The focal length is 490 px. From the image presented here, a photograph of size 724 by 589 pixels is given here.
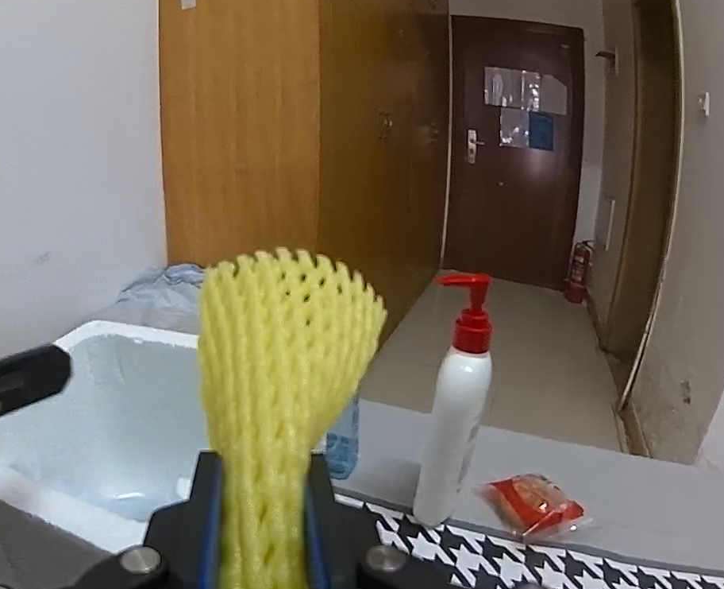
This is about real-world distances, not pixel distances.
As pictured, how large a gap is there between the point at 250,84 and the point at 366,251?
830mm

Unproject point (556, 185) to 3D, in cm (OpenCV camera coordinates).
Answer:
(151.7, -83.9, 346.7)

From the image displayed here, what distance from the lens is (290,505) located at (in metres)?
0.092

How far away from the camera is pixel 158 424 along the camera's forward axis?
30.6 cm

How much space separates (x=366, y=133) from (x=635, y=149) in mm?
1597

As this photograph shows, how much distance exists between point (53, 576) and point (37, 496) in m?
0.040

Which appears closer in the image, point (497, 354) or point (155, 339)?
point (155, 339)

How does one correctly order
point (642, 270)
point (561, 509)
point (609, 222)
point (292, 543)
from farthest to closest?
point (609, 222)
point (642, 270)
point (561, 509)
point (292, 543)

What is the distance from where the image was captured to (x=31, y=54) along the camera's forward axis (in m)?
0.955

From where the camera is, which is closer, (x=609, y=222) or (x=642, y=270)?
(x=642, y=270)

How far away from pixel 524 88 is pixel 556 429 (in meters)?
2.596

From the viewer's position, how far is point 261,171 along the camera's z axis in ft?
4.761

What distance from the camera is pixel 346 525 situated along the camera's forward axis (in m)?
0.087

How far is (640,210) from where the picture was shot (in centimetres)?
232.0

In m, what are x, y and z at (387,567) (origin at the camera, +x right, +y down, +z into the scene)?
(0.006, 0.045, 0.073)

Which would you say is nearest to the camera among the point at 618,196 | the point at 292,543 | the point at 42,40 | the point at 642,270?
the point at 292,543

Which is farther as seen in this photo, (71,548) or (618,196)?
(618,196)

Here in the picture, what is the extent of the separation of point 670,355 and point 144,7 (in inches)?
86.20

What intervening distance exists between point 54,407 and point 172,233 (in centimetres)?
148.8

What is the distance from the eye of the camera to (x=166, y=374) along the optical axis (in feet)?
0.960

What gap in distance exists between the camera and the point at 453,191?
147.52 inches

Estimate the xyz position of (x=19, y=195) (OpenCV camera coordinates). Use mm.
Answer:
(-868, -282, 1018)

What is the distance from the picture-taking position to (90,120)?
1204 millimetres
